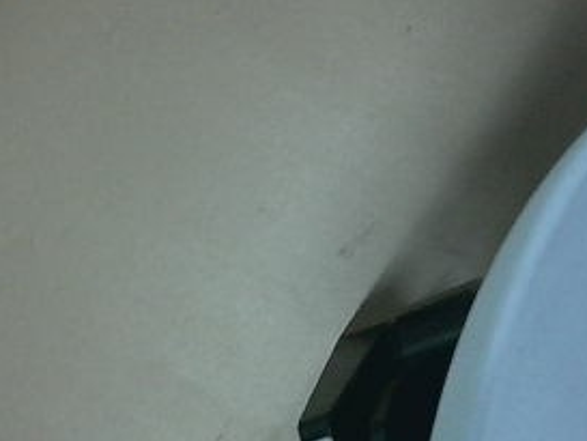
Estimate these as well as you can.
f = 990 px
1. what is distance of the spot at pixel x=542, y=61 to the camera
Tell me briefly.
Depth: 0.265 m.
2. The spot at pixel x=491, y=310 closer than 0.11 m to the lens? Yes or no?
no
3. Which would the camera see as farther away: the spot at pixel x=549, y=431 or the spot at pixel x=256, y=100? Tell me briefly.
I think the spot at pixel x=256, y=100.
